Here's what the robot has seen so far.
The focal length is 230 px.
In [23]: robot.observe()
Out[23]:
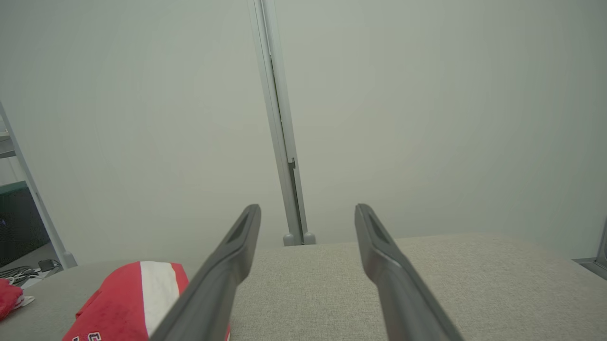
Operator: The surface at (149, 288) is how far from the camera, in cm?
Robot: The camera is 22.8 centimetres from the surface at (149, 288).
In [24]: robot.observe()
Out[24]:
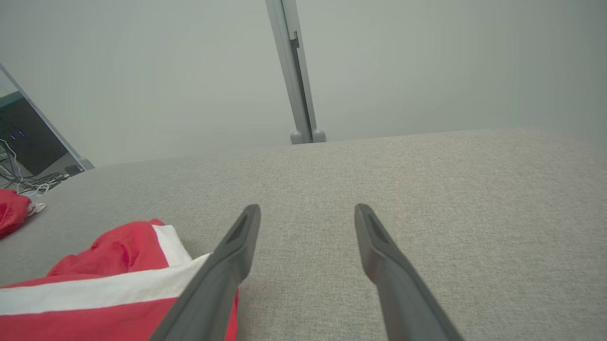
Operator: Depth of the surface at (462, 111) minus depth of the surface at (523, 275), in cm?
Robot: by 43.4 centimetres
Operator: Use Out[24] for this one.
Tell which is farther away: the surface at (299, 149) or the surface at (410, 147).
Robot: Looks like the surface at (299, 149).
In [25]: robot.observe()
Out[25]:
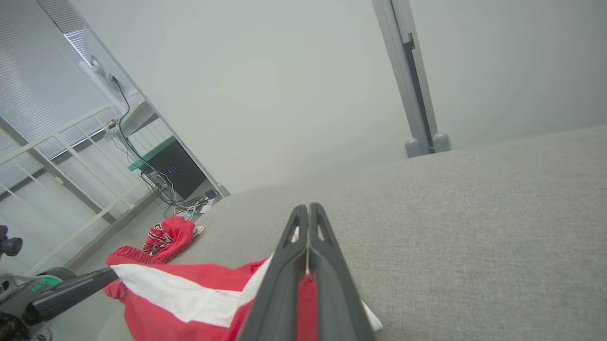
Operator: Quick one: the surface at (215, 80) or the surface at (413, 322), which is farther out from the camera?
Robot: The surface at (215, 80), I'd say.
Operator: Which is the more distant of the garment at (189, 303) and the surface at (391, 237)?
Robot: The surface at (391, 237).
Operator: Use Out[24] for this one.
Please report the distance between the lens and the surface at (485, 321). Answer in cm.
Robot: 16.4 centimetres or so.
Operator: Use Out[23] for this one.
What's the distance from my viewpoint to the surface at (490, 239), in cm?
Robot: Estimated at 42.2 centimetres.
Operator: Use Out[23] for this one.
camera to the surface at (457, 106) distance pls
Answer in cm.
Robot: Estimated at 63.2 centimetres.
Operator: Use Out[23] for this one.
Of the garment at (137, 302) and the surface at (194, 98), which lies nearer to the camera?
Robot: The garment at (137, 302), it seems.
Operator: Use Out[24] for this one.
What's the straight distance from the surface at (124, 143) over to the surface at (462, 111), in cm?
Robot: Roughly 113.8 centimetres.
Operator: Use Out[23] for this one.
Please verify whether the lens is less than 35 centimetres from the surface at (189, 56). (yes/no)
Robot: no
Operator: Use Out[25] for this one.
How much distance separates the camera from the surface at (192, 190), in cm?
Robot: Looks like 211.9 centimetres.
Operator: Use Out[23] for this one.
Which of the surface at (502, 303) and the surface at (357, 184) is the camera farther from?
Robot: That's the surface at (357, 184).
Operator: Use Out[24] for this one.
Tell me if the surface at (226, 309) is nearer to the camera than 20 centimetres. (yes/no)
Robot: yes
